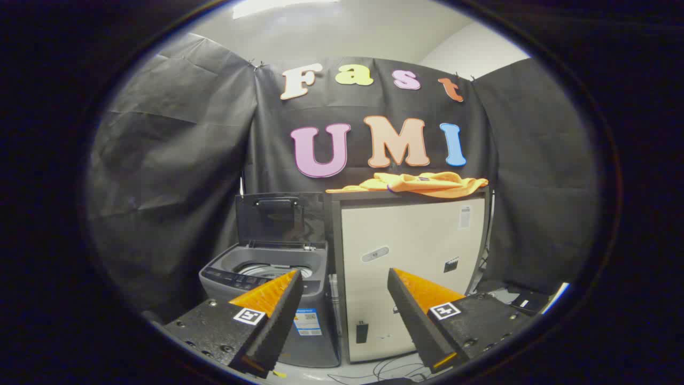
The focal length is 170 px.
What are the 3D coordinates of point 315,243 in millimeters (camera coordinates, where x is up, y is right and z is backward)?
(-175, -113, -585)

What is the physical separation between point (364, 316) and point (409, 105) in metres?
1.090

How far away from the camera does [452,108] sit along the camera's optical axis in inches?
32.01

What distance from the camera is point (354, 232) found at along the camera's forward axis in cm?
31.4

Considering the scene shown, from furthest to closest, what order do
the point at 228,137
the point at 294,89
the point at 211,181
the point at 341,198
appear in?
the point at 294,89 → the point at 228,137 → the point at 211,181 → the point at 341,198

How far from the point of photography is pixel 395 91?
80.4 cm

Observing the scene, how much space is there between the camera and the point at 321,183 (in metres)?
0.840

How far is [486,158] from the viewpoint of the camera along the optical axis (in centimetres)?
82.4

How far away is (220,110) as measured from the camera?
545 mm

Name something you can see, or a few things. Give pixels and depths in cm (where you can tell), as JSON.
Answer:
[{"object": "orange garment", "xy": [422, 185], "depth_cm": 29.7}, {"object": "grey top-loading washing machine", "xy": [318, 344]}, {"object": "pale cabinet", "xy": [411, 256], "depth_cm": 33.0}]

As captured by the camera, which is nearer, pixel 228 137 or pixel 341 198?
pixel 341 198

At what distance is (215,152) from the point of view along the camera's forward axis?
1.776 ft

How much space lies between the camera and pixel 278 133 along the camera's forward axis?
2.681 feet

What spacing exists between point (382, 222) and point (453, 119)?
0.975 meters

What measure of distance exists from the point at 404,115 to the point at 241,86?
940 mm

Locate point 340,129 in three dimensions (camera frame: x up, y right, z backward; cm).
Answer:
(39.0, -3.6, -78.9)

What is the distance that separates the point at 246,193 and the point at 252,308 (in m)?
0.798

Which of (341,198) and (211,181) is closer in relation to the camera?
(341,198)
